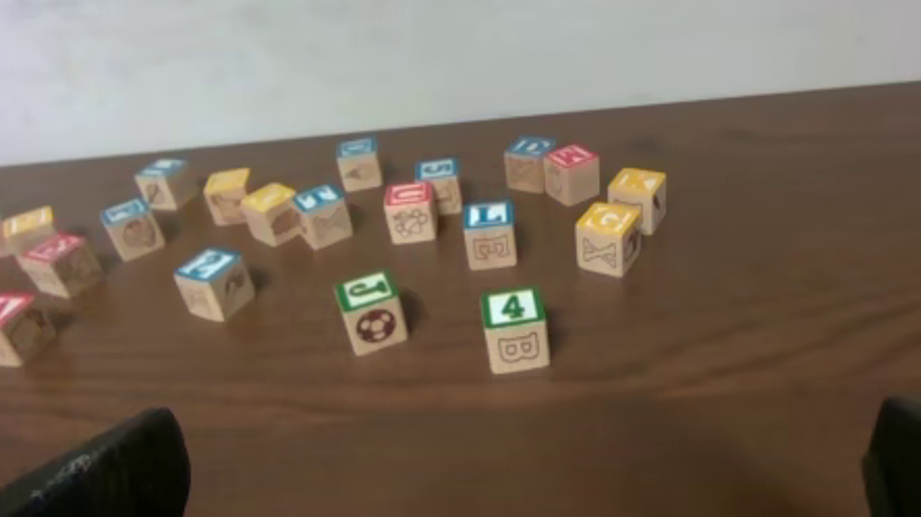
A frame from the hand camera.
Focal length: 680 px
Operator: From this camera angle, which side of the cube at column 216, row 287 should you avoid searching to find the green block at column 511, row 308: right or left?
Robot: left
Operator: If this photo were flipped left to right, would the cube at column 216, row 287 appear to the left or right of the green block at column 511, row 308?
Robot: right
